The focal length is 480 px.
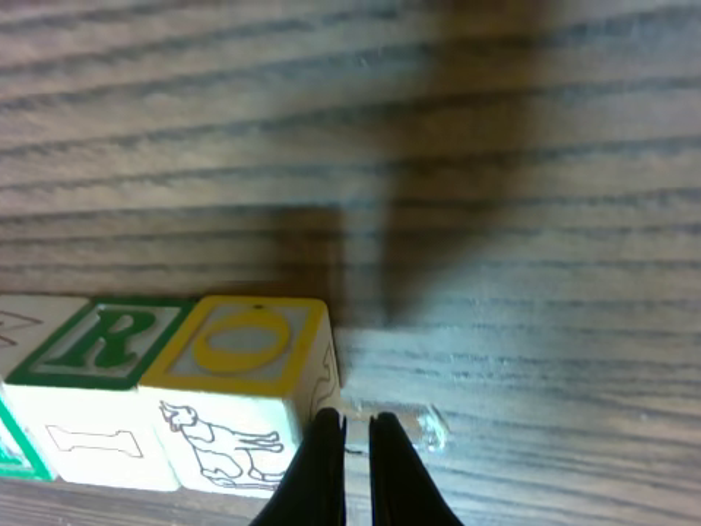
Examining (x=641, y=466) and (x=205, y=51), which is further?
(x=641, y=466)

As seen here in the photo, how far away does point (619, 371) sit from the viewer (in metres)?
0.102

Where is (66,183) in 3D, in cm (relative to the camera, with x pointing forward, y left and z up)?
(10.4, 6.1, 1.7)

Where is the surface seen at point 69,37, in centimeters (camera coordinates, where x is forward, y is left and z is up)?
(8.7, 5.1, 4.1)

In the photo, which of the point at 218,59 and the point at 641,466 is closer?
the point at 218,59

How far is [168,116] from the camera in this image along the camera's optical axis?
0.092 metres

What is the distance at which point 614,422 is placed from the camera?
0.110 metres

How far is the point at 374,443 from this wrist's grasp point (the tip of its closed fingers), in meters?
0.017

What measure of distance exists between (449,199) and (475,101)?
0.018 metres

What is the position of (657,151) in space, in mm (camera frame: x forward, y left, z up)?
(78, -52, 19)

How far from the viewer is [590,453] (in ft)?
0.383

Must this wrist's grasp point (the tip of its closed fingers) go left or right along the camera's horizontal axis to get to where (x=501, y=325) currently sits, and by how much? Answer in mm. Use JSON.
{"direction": "right", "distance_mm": 29}

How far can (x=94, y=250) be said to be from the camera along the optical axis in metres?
0.112

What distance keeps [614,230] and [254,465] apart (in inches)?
3.27

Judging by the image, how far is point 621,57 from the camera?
0.072m

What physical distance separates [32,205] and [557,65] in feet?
0.367

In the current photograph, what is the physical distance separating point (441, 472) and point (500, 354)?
0.046 meters

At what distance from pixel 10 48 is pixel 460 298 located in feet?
0.328

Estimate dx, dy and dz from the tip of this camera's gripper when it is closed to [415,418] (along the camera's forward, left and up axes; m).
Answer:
(0.027, -0.013, -0.006)

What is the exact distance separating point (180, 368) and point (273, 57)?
60 mm

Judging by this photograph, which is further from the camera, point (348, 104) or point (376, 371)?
point (376, 371)

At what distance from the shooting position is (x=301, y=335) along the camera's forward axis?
0.098 meters

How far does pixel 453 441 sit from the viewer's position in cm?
12.4

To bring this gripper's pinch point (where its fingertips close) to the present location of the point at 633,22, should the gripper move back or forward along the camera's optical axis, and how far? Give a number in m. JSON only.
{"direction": "back", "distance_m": 0.025}

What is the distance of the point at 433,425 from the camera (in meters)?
0.122
